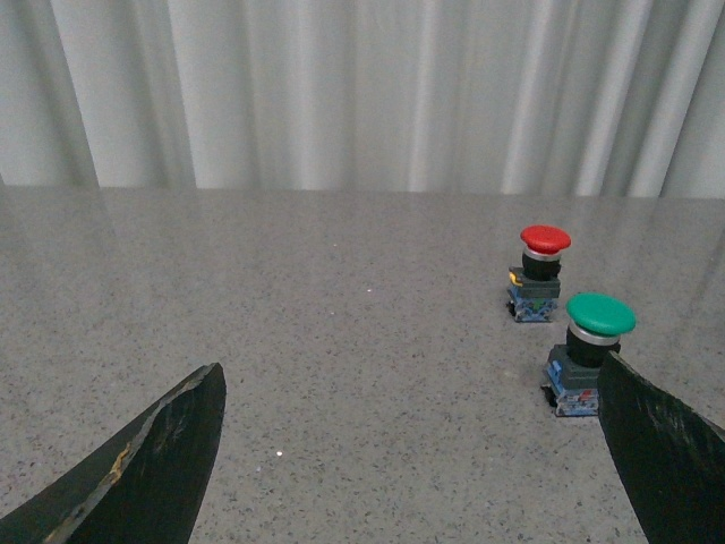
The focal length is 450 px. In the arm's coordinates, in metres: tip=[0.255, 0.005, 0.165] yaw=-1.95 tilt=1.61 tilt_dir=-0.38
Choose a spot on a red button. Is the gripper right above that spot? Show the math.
Red button: at (543, 273)
Going straight down, the gripper lands: below the image
Error right in the image ~ 0.137 m
Error up in the image ~ 0.240 m
Image right, in the arm's axes = (cos(yaw), sin(yaw)) = (cos(-1.95), sin(-1.95)) = (-0.370, -0.929)
Image up, in the arm's axes = (-sin(yaw), cos(yaw)) = (0.929, -0.370)
Move = error right * image right + error up * image up = 0.137 * (-0.370, -0.929) + 0.240 * (0.929, -0.370) = (0.172, -0.216) m
New position = tip + move = (0.255, 0.005) + (0.172, -0.216) = (0.427, -0.211) m
Length of the move = sqrt(0.172**2 + (-0.216)**2) = 0.276 m
Lined up (within 0.02 m)? 0.276 >= 0.02, so no
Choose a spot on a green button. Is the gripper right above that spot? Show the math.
Green button: at (591, 355)
Going straight down, the gripper lands: below the image
Error right in the image ~ 0.128 m
Error up in the image ~ 0.133 m
Image right, in the arm's axes = (cos(yaw), sin(yaw)) = (cos(-1.95), sin(-1.95)) = (-0.370, -0.929)
Image up, in the arm's axes = (-sin(yaw), cos(yaw)) = (0.929, -0.370)
Move = error right * image right + error up * image up = 0.128 * (-0.370, -0.929) + 0.133 * (0.929, -0.370) = (0.076, -0.168) m
New position = tip + move = (0.255, 0.005) + (0.076, -0.168) = (0.331, -0.163) m
Length of the move = sqrt(0.076**2 + (-0.168)**2) = 0.184 m
Lined up (within 0.02 m)? 0.184 >= 0.02, so no
